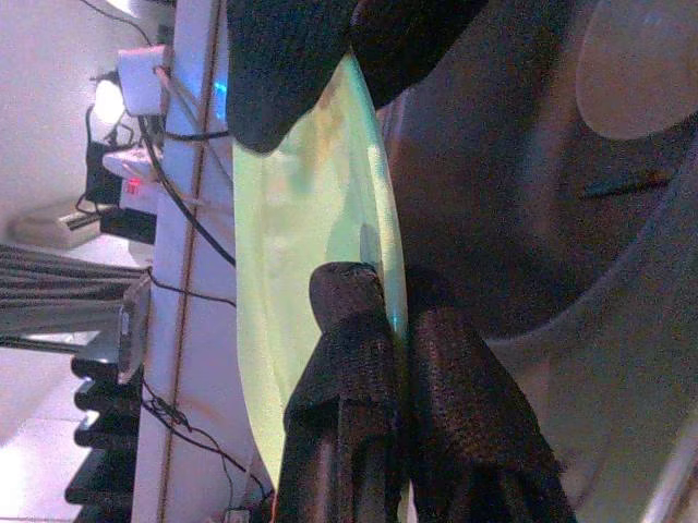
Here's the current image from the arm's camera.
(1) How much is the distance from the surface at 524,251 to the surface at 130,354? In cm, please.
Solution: approx 45.5 centimetres
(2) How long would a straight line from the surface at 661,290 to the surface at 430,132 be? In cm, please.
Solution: They're about 36.3 centimetres apart.
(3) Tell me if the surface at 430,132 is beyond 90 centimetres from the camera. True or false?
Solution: False.
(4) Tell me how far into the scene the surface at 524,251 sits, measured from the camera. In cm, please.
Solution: Roughly 40.5 centimetres.
